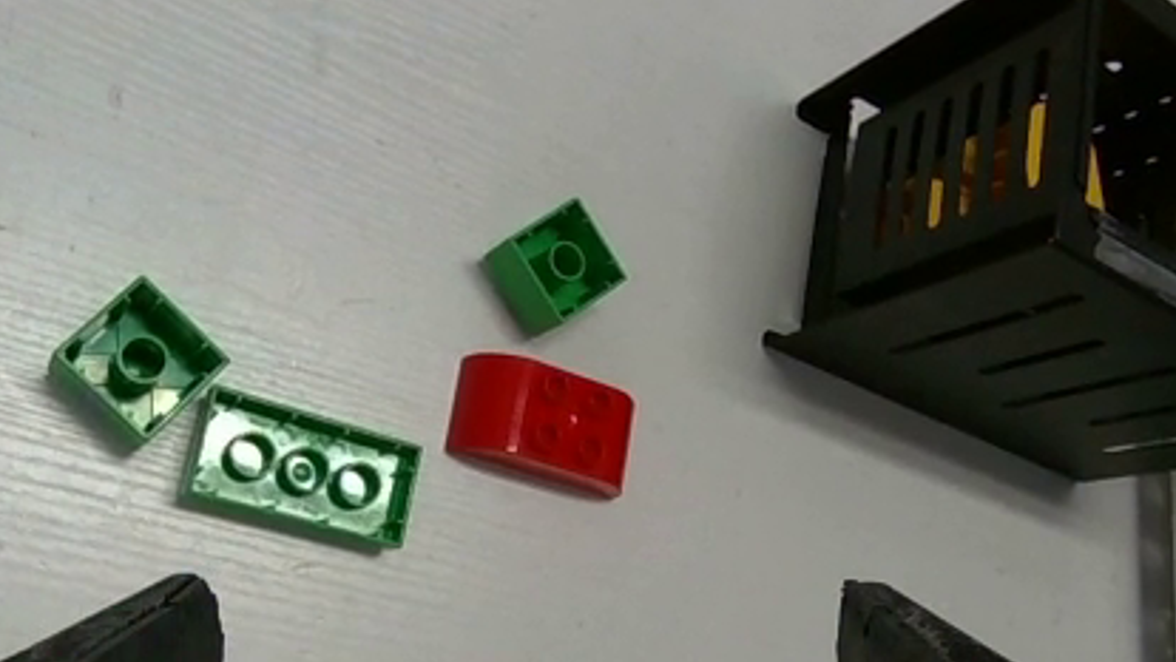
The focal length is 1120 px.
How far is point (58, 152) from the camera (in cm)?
30.6
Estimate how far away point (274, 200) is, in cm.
33.5
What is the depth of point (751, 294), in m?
0.424
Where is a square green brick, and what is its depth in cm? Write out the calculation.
Position in the image: (140, 362)
Edge pixels: (92, 321), (181, 409)
Size in the image = √((181 − 92)² + (409 − 321)²) = 125 px
Actual size ≈ 3.2 cm
Depth = focal length × actual size / size in the image = 1120 × 3.2 / 125 = 28.7 cm
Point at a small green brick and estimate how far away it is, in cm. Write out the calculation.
Position in the image: (558, 268)
Edge pixels: (504, 300), (603, 239)
Size in the image = √((603 − 504)² + (300 − 239)²) = 116 px
Actual size ≈ 3.9 cm
Depth = focal length × actual size / size in the image = 1120 × 3.9 / 116 = 37.7 cm
